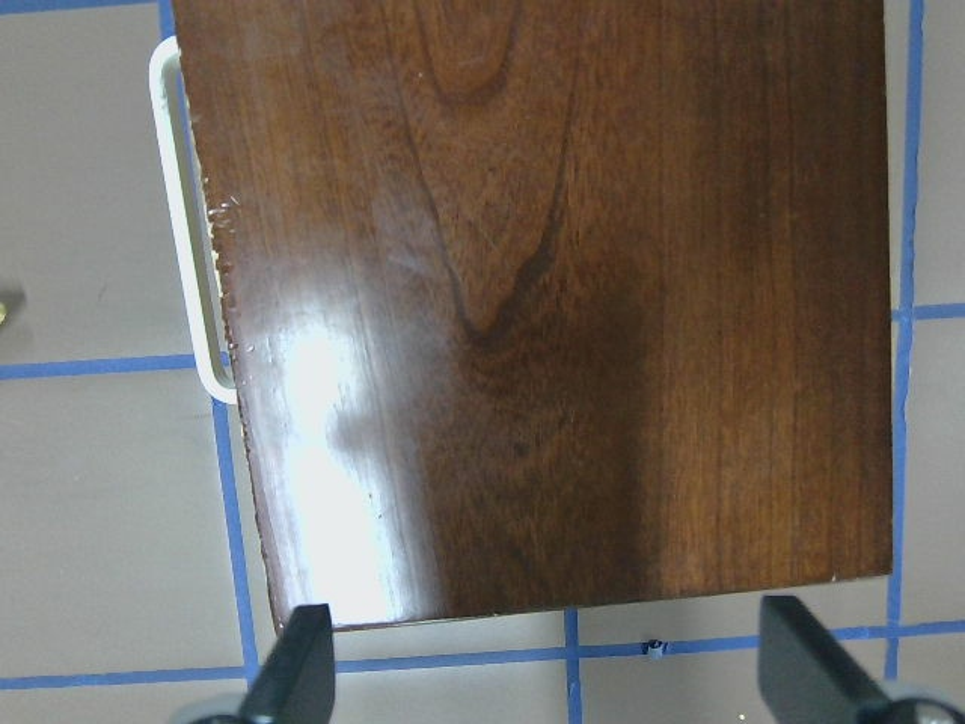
Operator: how far left-right is the white handle at [166, 61] relative to the hand
Answer in cm. Reply in plain English.
Robot: It's 15.5 centimetres to the left.
Operator: Find how much the white handle at [166, 61] is above or below the end effector axis, per the wrist camera. Answer in cm. Reply in plain English.
Robot: 17.4 centimetres up in the wrist view.
Operator: What is the depth gap between the gripper fingertips and the white handle at [166, 61], along the approach direction only? Answer in cm. Reply in plain English.
Robot: Close to 16.8 centimetres.
